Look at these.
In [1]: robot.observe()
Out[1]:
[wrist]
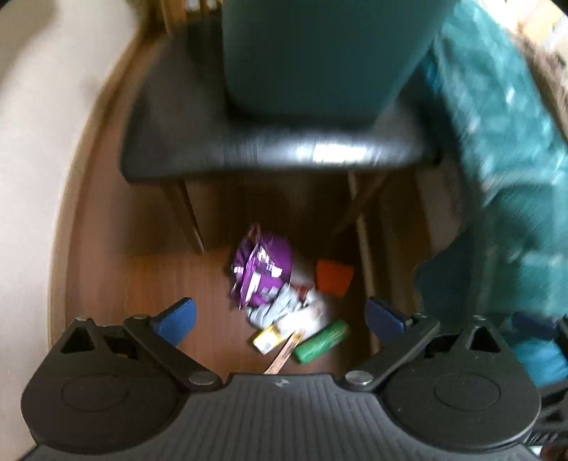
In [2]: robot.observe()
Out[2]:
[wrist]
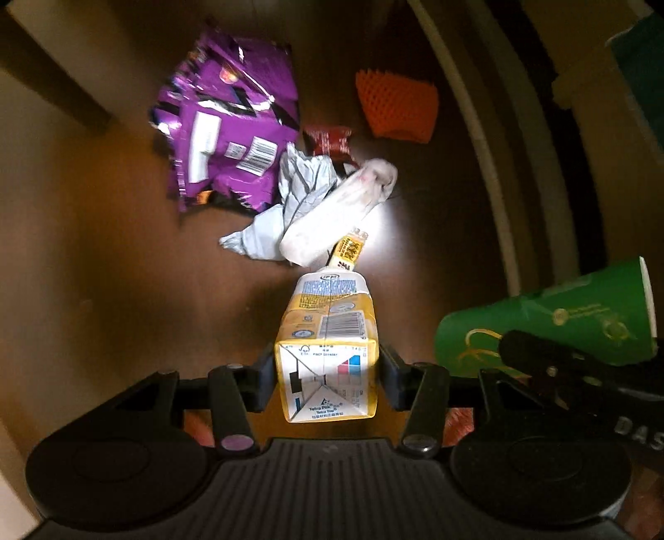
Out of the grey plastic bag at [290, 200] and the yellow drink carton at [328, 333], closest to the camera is the yellow drink carton.
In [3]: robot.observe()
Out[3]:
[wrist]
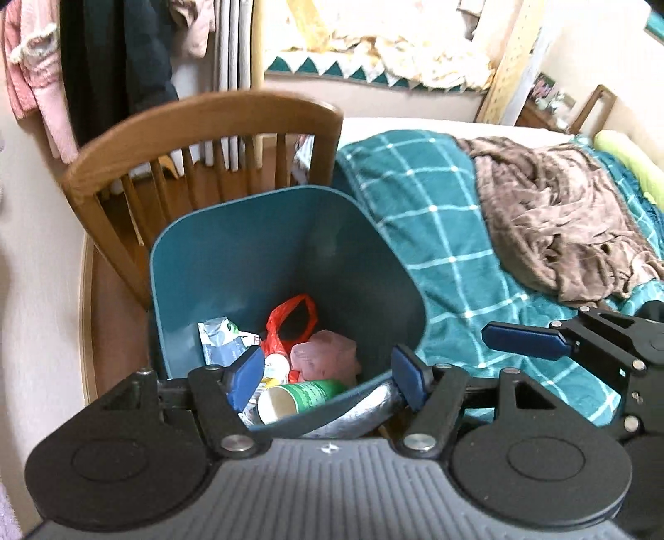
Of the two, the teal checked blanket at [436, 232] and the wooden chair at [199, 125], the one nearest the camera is the wooden chair.
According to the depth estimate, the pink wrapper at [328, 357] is 0.425 m from the camera.
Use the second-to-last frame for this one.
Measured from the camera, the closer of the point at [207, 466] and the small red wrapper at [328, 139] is the point at [207, 466].
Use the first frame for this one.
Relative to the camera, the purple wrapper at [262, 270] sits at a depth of 0.635 m.
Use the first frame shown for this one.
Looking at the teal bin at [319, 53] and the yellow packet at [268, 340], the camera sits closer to the teal bin.
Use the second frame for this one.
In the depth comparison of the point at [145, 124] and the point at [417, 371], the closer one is the point at [417, 371].
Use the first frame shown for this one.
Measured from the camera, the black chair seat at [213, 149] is 0.252 m away.
